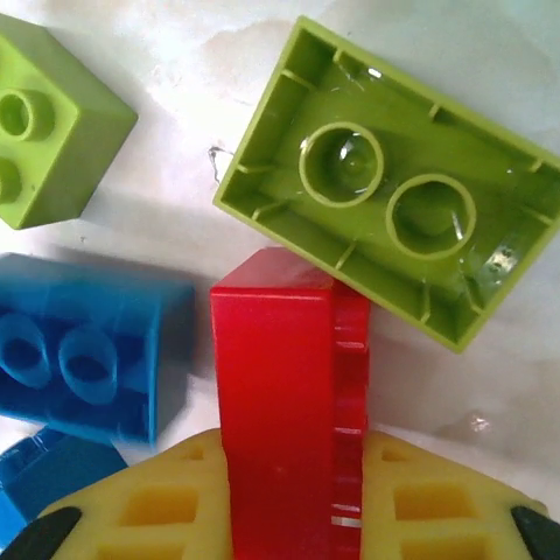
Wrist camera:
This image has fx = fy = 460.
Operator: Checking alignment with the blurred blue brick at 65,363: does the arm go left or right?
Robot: left
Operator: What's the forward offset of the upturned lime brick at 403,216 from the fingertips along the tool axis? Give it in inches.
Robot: approx. 0.7 inches
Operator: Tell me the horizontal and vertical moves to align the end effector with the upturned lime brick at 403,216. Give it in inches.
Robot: right: 0.9 inches / up: 1.8 inches
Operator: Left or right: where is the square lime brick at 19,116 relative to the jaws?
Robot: left
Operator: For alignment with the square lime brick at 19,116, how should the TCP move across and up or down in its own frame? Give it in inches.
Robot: left: 2.0 inches / up: 2.5 inches
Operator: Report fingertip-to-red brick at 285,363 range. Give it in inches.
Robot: approx. 1.3 inches
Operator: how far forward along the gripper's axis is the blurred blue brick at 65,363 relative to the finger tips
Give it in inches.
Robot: approx. 0.5 inches
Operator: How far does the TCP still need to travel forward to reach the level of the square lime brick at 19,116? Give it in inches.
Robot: approx. 1.1 inches
